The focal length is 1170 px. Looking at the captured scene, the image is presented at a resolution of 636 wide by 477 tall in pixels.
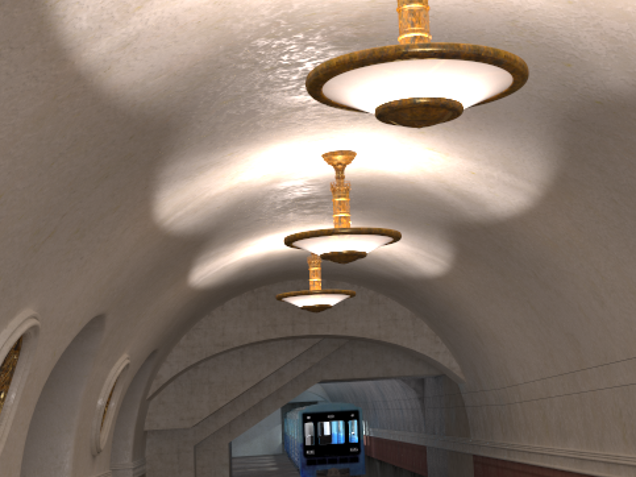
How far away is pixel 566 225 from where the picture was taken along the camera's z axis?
999 cm

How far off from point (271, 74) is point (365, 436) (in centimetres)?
3440

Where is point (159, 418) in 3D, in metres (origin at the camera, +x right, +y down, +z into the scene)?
(-2.62, 3.00, 20.00)

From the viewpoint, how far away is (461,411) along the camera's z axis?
831 inches

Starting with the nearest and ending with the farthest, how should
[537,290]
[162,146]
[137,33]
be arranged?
[137,33]
[162,146]
[537,290]

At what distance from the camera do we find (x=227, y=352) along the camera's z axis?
65.9ft

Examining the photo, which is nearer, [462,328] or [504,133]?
[504,133]

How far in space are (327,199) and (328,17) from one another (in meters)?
5.84

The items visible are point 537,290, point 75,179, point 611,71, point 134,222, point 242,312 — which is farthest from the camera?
point 242,312

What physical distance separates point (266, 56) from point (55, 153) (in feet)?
4.46

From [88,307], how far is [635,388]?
507 centimetres

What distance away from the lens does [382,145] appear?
386 inches

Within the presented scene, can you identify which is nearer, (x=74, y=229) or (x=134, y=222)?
(x=74, y=229)

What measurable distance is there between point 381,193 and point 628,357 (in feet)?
9.68

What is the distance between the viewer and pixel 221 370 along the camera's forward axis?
20.2 meters

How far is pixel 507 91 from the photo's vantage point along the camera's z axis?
5.34 m

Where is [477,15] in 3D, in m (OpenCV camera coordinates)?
(0.90, -1.26, 6.49)

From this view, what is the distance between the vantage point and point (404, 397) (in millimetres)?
28119

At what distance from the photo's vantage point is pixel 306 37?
6.79 metres

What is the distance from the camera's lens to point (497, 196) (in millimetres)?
10486

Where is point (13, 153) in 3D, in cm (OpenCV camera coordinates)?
(-151, -43, 595)

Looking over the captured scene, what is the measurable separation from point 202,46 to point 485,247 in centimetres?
669

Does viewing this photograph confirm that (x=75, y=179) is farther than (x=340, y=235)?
No
